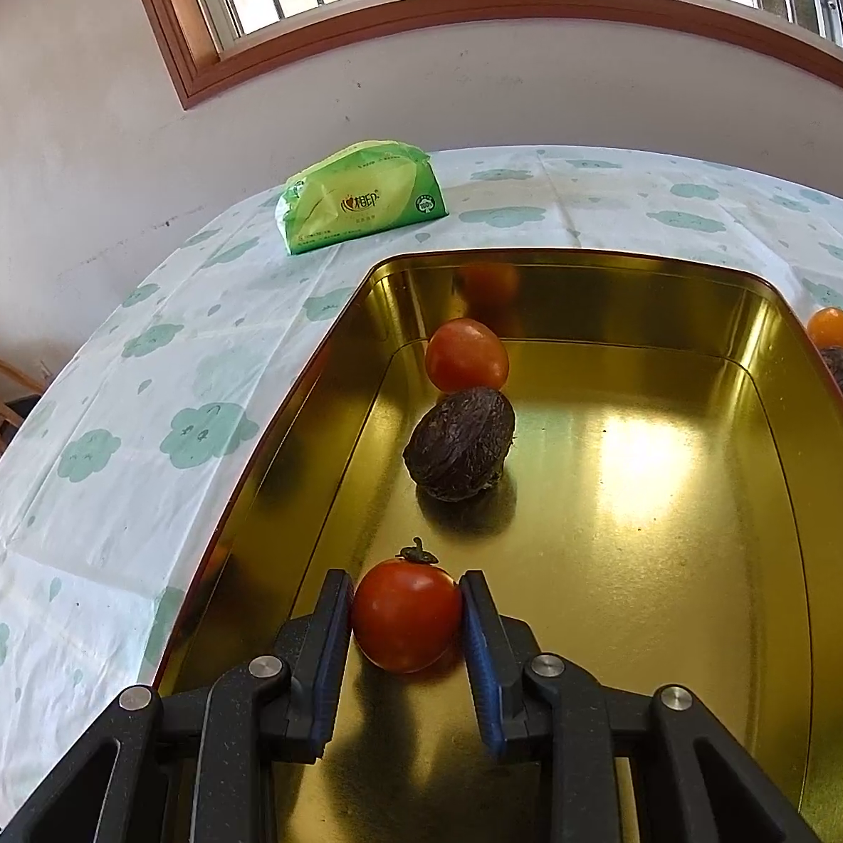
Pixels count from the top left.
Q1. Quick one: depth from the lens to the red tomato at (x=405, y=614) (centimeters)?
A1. 10.1cm

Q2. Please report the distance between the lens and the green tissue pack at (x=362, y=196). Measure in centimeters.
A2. 29.7cm

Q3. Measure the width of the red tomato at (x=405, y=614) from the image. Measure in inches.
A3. 1.2in

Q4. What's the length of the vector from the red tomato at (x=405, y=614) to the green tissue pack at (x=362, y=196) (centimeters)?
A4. 32.1cm

